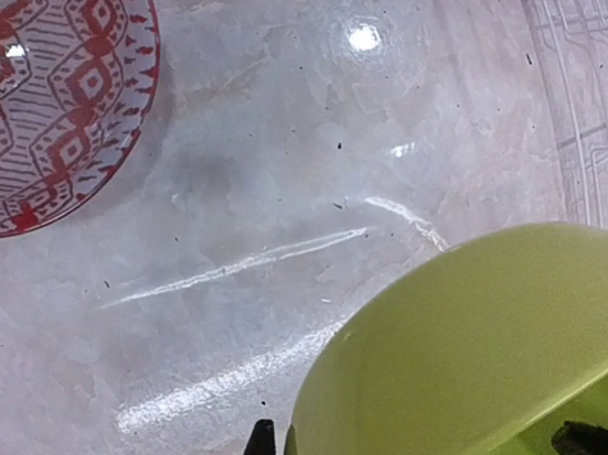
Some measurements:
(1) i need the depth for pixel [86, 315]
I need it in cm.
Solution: 20.6 centimeters
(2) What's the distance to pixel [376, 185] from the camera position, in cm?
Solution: 25.1 centimeters
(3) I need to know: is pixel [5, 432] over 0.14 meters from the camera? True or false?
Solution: true
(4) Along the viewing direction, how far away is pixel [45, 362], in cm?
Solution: 20.1 centimeters
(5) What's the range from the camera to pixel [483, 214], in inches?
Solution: 11.1 inches
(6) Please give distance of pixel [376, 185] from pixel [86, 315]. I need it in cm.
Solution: 17.0 centimeters
